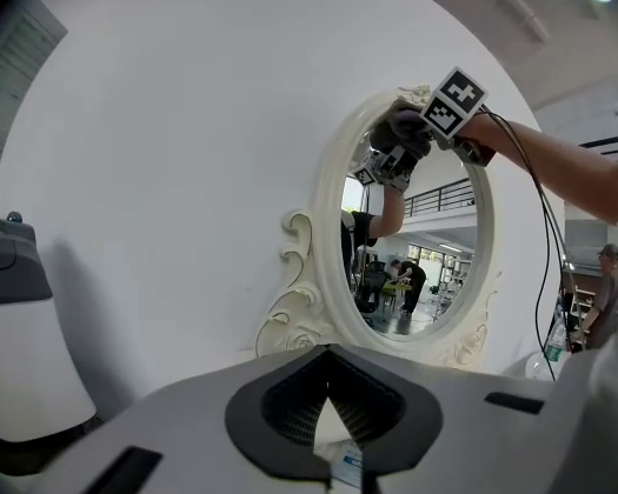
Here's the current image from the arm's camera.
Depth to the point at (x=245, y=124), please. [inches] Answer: 10.7in
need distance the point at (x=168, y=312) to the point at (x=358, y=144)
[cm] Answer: 45.8cm
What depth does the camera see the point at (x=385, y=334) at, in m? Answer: 0.344m
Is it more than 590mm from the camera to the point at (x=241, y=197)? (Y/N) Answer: N
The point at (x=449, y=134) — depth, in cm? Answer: 21.3cm
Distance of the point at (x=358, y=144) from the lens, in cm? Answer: 29.8cm
